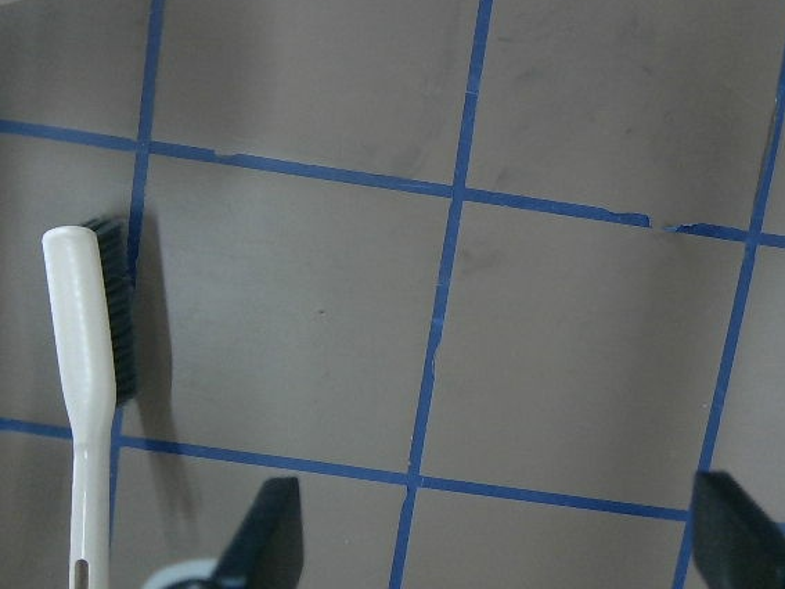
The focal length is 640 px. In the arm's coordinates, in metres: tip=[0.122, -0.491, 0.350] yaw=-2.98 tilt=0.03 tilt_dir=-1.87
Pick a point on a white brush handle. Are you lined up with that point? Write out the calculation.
White brush handle: pixel (72, 257)
Where the gripper would land: (457, 301)
Offset right in the image ~ -0.267 m
Offset up in the image ~ 0.044 m
Image right, in the arm's axes = (cos(yaw), sin(yaw)) = (cos(-2.98), sin(-2.98)) = (-0.987, -0.161)
Image up, in the arm's axes = (-sin(yaw), cos(yaw)) = (0.161, -0.987)
Move = offset right * image right + offset up * image up = -0.267 * (-0.987, -0.161) + 0.044 * (0.161, -0.987) = (0.271, 0.000) m
Goal = tip + move = (0.122, -0.491) + (0.271, 0.000) = (0.393, -0.491) m
Distance to move = sqrt(0.271**2 + 0.000**2) = 0.271 m
Lined up (within 0.02 m)? 0.271 >= 0.02, so no
